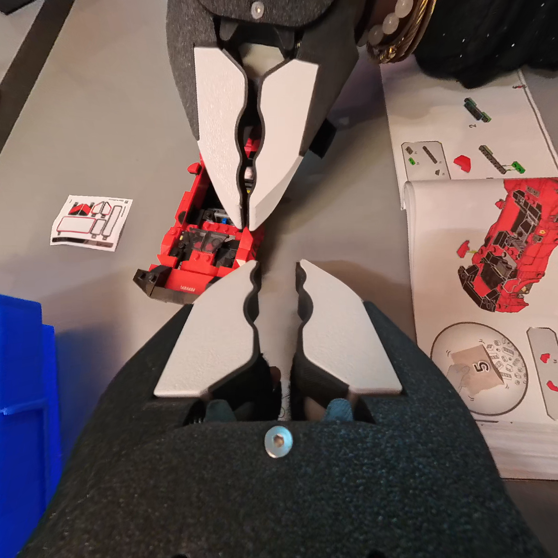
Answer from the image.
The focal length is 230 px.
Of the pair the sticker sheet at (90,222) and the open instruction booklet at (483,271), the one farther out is the sticker sheet.
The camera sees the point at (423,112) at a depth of 21.7 centimeters.
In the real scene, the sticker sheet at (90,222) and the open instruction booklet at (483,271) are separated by 31.8 centimeters, point to point.
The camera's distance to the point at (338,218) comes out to 19.5 centimeters.
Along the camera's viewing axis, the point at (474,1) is 16.7 centimeters out.
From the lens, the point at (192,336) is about 8.1 centimeters away.
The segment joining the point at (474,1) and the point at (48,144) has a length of 39.4 centimeters.
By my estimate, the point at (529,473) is 13.6 centimeters from the camera.
